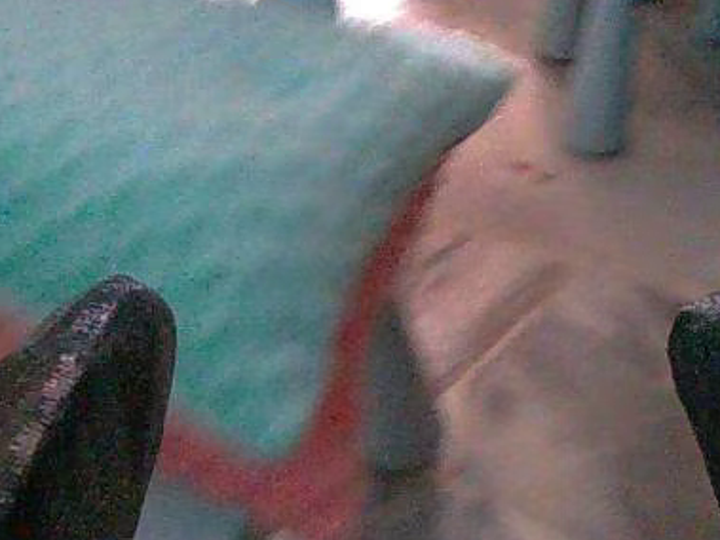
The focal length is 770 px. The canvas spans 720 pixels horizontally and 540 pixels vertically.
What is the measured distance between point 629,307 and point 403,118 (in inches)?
23.12

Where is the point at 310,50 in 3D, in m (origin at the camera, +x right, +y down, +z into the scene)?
(-0.021, -0.095, 0.336)

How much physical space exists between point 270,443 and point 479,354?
587 mm

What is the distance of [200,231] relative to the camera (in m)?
0.266

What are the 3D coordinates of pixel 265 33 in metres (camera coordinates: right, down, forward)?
(-0.042, -0.105, 0.346)

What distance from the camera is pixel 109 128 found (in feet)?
0.954

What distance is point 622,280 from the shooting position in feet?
2.817

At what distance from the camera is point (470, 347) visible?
2.714ft

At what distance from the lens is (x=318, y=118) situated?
0.300m

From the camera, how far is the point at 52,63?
0.323 m

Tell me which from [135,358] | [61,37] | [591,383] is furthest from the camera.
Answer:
[591,383]

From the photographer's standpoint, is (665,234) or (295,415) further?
(665,234)

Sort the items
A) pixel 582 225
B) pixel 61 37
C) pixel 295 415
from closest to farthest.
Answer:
pixel 295 415 < pixel 61 37 < pixel 582 225

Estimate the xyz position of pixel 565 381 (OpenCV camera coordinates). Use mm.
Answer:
(207, 113, 786)

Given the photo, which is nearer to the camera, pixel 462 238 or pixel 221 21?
pixel 221 21

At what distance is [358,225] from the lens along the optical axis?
0.957 ft

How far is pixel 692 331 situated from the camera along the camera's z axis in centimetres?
9.7

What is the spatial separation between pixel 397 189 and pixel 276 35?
3.64 inches

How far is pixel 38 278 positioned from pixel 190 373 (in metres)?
0.070

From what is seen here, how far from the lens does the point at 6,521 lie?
0.197 feet

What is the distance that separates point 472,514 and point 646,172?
51.9 cm

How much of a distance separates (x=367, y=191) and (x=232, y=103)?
0.062 m

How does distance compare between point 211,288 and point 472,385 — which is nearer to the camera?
point 211,288
